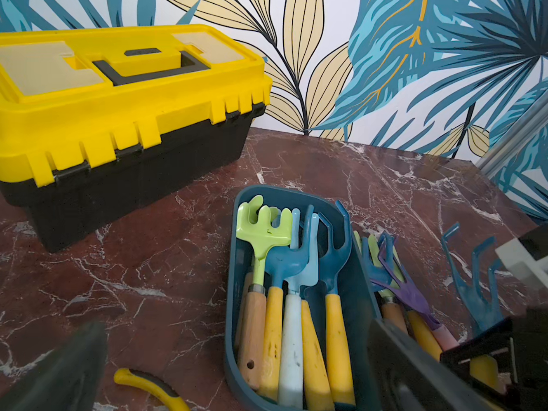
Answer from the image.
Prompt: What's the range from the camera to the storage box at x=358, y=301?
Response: Around 32.3 cm.

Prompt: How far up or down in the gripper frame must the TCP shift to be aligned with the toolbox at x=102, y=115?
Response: Up 1.8 cm.

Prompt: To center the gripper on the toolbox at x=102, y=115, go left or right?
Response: Left.

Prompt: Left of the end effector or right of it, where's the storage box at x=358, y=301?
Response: Right.

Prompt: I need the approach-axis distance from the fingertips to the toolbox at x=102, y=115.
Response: Around 19.2 cm.

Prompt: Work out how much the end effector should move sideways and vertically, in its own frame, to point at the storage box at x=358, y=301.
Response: Right 14.3 cm / down 18.0 cm.

